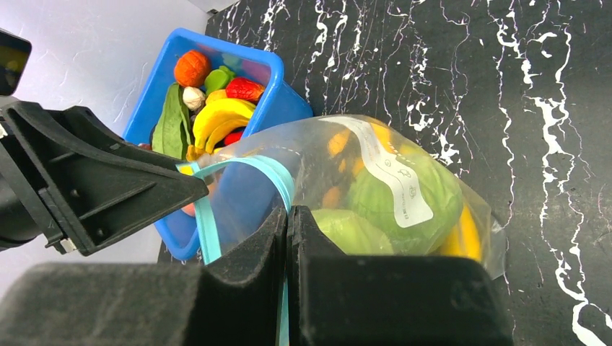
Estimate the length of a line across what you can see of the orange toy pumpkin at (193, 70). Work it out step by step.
True span ~ 5.8 cm
Edges: (178, 62), (205, 77)
Span in pixels = sqrt((205 - 178)**2 + (77 - 62)**2) = 31 px
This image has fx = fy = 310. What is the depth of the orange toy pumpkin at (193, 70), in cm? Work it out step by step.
Distance from the camera = focal length * true span / span in pixels = 310 * 5.8 / 31 = 58.0 cm
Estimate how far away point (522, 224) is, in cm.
30.1
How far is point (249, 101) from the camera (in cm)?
56.3
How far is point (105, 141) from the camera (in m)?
0.25
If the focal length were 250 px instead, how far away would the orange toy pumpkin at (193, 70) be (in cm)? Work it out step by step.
Distance from the camera = focal length * true span / span in pixels = 250 * 5.8 / 31 = 46.8 cm
